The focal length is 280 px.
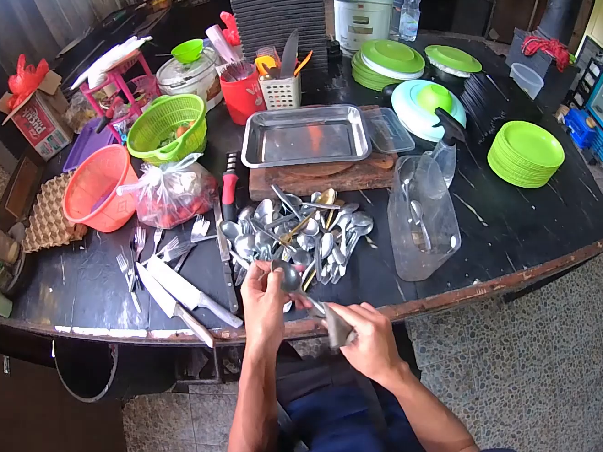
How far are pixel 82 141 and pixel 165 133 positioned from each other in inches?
21.18

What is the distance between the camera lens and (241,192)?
68.6cm

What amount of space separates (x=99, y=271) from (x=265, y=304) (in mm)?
572

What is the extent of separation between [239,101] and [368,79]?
43.4 centimetres

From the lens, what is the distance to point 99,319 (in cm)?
55.6

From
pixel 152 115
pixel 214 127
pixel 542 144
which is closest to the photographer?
pixel 542 144

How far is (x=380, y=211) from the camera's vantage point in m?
0.630

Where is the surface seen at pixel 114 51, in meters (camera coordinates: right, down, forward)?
(-0.535, -0.492, 0.548)

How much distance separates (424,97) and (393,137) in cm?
16.3

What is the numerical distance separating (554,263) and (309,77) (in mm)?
917

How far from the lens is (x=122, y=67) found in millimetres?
602

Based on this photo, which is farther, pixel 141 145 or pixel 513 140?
pixel 141 145

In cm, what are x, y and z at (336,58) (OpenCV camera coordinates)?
(12.9, -64.1, 93.5)

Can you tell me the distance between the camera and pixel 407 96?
0.714 meters

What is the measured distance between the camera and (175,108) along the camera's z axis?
2.546ft

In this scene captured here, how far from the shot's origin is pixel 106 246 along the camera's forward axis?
0.665 meters

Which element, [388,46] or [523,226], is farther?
[388,46]

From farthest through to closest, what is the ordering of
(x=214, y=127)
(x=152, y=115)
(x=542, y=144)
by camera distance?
(x=214, y=127) > (x=152, y=115) > (x=542, y=144)

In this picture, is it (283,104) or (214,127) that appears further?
(214,127)

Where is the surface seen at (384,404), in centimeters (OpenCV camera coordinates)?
(15.2, 33.3, 42.9)

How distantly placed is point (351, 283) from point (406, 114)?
0.513 metres

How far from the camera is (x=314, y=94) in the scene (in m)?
0.870

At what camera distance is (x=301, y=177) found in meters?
0.659
